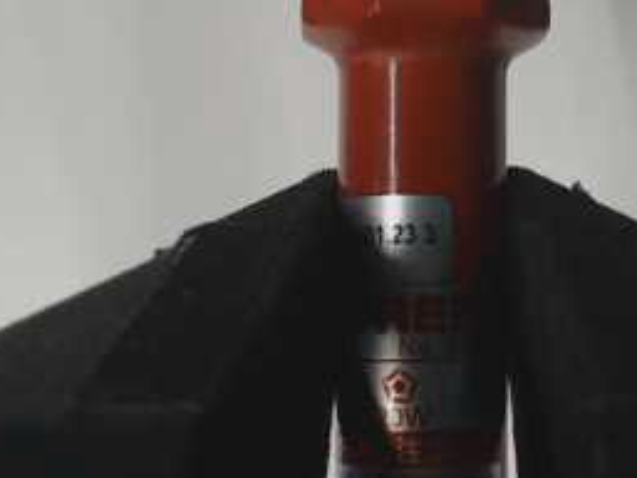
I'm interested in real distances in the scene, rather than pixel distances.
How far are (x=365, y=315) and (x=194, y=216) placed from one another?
8.0cm

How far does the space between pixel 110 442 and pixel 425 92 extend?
7.4cm

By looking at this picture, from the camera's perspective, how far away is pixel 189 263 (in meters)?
0.12

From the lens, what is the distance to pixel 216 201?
0.22m

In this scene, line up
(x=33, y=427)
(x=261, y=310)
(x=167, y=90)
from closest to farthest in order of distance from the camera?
(x=33, y=427)
(x=261, y=310)
(x=167, y=90)

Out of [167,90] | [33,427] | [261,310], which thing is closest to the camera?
[33,427]

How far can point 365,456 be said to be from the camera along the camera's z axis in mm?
147

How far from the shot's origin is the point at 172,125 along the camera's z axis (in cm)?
22.2

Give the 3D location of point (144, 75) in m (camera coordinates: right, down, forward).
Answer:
(-0.024, -0.022, 0.221)

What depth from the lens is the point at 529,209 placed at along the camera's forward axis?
13.8 centimetres

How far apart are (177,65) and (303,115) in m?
0.02

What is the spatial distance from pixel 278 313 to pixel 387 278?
0.04 meters

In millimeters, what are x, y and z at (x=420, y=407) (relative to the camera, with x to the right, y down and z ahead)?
(9, 15, 146)

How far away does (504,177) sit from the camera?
0.500 feet

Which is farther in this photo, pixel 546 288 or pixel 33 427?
pixel 546 288

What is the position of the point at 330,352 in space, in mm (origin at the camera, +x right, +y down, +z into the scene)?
(1, 10, 146)

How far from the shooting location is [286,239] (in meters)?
0.12

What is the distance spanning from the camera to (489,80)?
0.494ft

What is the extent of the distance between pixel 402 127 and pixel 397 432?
1.09 inches

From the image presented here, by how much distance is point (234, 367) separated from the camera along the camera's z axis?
9.5 centimetres

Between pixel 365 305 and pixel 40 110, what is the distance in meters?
0.09

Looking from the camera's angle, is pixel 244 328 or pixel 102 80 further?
pixel 102 80
